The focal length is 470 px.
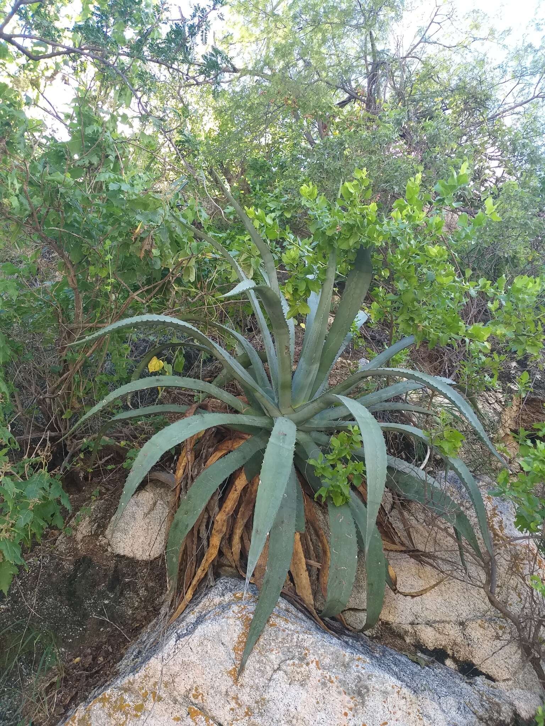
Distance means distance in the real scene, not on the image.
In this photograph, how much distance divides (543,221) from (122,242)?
241 cm

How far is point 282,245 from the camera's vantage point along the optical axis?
3162 mm

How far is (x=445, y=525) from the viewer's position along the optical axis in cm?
205

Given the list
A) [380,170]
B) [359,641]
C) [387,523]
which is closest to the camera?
[359,641]

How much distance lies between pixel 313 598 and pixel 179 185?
1786mm

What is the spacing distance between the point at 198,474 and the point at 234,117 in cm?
289

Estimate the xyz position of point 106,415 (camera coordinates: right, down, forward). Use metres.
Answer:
(-0.80, 0.25, 2.27)

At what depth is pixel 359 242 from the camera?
1.70 metres

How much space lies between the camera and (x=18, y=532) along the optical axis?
5.07 feet

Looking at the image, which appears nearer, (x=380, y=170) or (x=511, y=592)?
(x=511, y=592)

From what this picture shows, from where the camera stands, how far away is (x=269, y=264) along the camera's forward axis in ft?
6.08

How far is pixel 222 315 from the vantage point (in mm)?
2480

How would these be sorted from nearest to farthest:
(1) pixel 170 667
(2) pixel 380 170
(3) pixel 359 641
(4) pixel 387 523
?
(1) pixel 170 667 < (3) pixel 359 641 < (4) pixel 387 523 < (2) pixel 380 170

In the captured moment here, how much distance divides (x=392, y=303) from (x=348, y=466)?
2.84 ft

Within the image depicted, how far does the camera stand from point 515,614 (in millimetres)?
1769

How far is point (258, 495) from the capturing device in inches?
53.8

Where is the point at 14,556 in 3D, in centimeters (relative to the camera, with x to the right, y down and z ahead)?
(-84, 63, 154)

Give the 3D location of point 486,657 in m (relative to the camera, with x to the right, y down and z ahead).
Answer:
(0.78, 1.08, 1.73)

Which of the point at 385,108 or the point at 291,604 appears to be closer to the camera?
the point at 291,604

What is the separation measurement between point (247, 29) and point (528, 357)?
11.9ft

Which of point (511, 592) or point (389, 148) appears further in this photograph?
point (389, 148)

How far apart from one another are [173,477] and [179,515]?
1.72 feet

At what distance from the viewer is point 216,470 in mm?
1721
